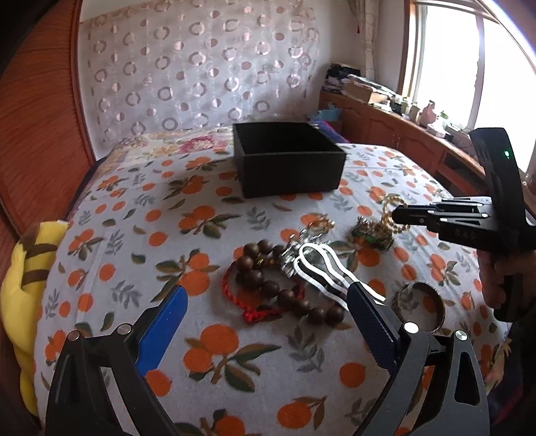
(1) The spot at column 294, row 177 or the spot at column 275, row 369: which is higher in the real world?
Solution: spot at column 294, row 177
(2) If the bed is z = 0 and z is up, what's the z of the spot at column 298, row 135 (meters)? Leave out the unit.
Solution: 0.035
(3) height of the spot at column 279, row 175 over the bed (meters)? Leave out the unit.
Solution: 0.030
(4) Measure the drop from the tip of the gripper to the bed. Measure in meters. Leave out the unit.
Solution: 0.032
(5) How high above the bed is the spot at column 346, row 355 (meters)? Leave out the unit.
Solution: 0.000
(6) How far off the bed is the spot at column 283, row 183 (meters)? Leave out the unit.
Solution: 0.018
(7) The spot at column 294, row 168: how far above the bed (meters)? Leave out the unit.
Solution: 0.037
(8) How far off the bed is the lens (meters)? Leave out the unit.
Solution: 0.149
